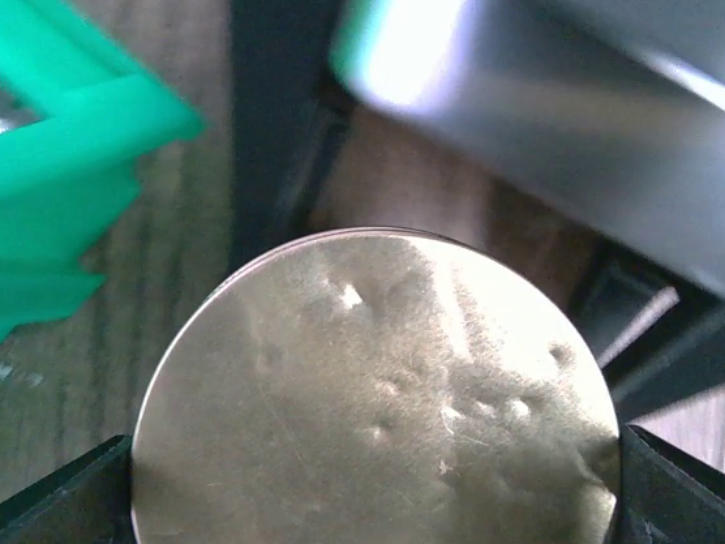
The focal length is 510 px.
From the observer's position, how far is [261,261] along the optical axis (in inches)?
3.29

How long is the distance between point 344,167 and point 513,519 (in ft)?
0.34

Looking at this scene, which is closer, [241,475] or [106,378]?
[241,475]

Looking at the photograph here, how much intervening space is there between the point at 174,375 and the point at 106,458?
17 mm

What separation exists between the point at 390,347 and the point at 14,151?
0.07 metres

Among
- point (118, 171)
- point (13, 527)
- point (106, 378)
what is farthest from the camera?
point (106, 378)

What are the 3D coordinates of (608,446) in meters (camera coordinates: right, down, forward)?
(0.041, 0.029, 0.084)

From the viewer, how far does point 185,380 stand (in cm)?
8.4

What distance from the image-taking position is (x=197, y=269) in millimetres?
148

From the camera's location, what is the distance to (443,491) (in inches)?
3.30

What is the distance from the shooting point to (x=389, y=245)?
0.08 meters

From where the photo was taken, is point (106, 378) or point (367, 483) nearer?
point (367, 483)

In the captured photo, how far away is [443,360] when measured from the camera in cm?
8.3

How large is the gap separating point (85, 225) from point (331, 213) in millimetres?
65

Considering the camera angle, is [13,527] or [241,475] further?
[241,475]

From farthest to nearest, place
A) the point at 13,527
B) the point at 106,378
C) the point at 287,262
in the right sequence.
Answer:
the point at 106,378
the point at 287,262
the point at 13,527

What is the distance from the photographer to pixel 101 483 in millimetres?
78

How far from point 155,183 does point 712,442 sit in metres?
0.18

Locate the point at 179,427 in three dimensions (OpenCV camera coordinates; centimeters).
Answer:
(-3.0, 2.6, 8.4)

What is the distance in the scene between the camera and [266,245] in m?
0.15

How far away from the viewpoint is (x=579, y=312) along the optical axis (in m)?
0.14

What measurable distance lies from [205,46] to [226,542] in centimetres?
13.0

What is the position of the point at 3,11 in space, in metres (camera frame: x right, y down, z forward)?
(-0.077, -0.056, 0.110)
